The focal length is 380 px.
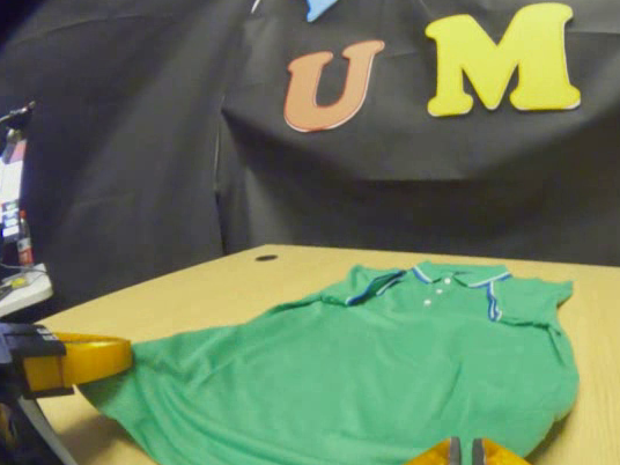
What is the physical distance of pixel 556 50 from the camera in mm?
551

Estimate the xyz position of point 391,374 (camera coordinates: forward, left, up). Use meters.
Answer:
(0.318, -0.069, -0.150)

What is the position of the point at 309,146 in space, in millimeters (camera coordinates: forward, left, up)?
(991, 16, 260)

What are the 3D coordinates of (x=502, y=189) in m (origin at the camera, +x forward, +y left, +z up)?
(0.678, -0.382, 0.110)

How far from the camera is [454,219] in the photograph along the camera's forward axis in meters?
0.767

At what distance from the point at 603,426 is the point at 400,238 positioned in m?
0.712

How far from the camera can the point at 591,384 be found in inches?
8.81

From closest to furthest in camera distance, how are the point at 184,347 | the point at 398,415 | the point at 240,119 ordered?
the point at 398,415 → the point at 184,347 → the point at 240,119

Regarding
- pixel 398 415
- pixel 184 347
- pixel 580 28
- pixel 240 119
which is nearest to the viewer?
pixel 398 415

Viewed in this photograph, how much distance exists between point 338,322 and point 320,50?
0.924m

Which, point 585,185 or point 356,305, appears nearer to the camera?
point 356,305

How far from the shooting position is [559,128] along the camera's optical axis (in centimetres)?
57.1

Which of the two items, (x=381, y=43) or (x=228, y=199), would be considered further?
(x=228, y=199)

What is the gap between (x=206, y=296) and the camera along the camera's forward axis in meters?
0.656

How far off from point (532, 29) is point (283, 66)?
733mm

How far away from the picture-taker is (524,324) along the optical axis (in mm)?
360

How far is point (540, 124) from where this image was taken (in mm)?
598

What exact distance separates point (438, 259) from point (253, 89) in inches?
33.57

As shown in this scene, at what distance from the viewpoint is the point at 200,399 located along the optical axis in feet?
1.037

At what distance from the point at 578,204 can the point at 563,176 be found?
71 millimetres

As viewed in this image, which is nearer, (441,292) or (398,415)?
(398,415)

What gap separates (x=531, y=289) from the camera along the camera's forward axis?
1.503ft

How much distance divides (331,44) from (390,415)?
42.43 inches
